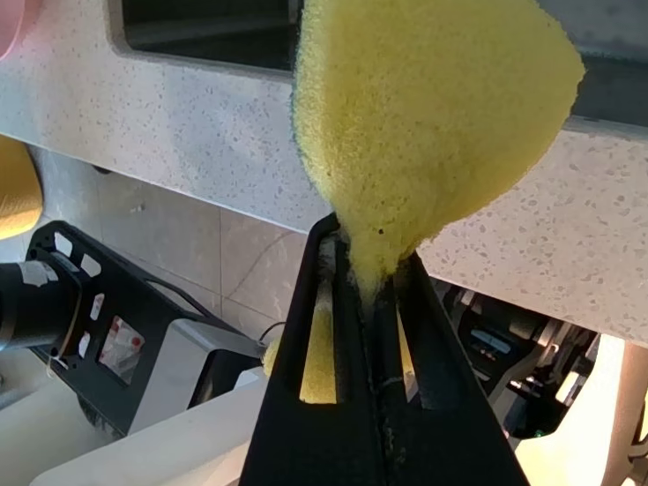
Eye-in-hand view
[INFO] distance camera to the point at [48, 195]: 88 in
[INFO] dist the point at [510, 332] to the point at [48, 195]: 75 in
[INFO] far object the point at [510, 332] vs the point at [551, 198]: the point at [510, 332]
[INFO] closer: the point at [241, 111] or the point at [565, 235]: the point at [565, 235]
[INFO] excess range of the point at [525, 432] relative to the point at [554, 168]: 31 in
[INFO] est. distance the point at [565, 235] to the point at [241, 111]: 9 in
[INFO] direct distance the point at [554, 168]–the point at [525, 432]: 36 in
